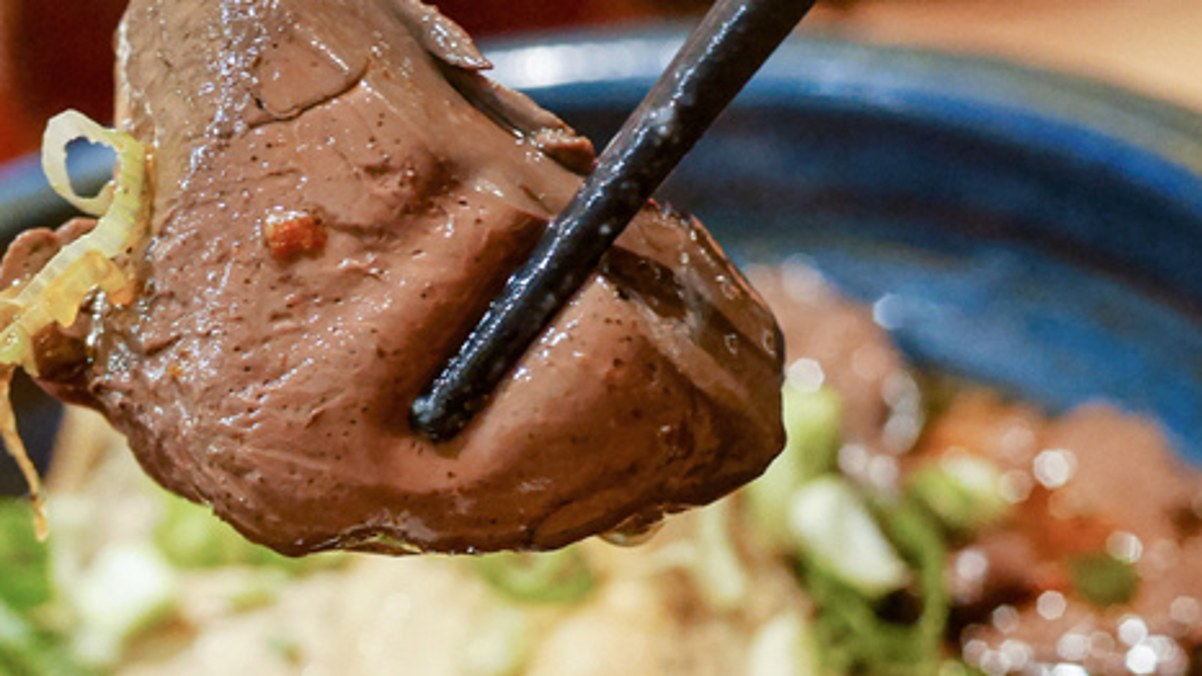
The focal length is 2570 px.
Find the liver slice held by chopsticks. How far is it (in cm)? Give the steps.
Pixel: (375, 267)
Opposite edges: (119, 58), (684, 507)
Size in pixels = sqrt((684 - 119)^2 + (507 - 58)^2) = 722 px
Actual size ≈ 4.7 cm
Distance from the camera = focal length * actual size / size in pixels = 2570 * 4.7 / 722 = 16.7 cm
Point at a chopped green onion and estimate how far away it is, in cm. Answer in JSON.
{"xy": [883, 628], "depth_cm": 23.1}
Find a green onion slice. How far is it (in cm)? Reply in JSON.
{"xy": [9, 656], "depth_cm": 24.1}
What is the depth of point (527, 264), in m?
0.166
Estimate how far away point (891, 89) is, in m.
0.243
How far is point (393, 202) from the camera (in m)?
0.167
